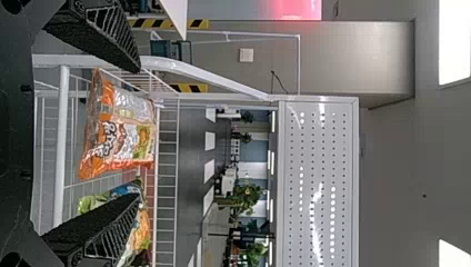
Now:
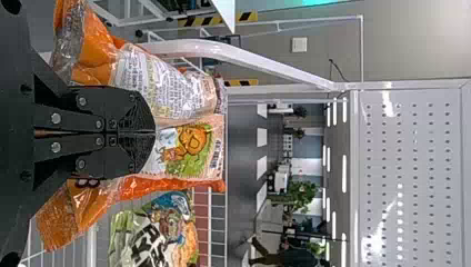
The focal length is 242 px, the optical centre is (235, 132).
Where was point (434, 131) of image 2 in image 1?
[336, 138]
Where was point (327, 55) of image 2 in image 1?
[270, 66]
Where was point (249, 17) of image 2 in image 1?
[200, 24]
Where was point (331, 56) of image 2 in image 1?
[273, 68]
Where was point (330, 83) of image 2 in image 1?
[264, 95]
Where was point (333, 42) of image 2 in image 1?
[276, 56]
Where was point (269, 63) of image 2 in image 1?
[214, 78]
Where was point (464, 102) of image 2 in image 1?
[354, 114]
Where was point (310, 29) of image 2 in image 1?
[257, 42]
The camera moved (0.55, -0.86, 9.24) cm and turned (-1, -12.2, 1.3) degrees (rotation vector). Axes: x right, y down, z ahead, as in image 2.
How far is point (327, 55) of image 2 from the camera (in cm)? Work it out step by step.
Match in image 1: (270, 66)
Lens distortion: small
With the camera's turn undone = (270, 66) rotated by (1, 12.2, -1.3) degrees = (324, 56)
Parallax in x = 324 − 327 = -3 px, too small to triangulate
Depth ≈ 199.0 cm
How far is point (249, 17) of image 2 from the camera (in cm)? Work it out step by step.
Match in image 1: (200, 24)
Lens distortion: small
With the camera's turn undone = (200, 24) rotated by (1, 12.2, -1.3) degrees = (249, 20)
Parallax in y = 20 − 17 = 3 px, too small to triangulate
Depth ≈ 213.0 cm
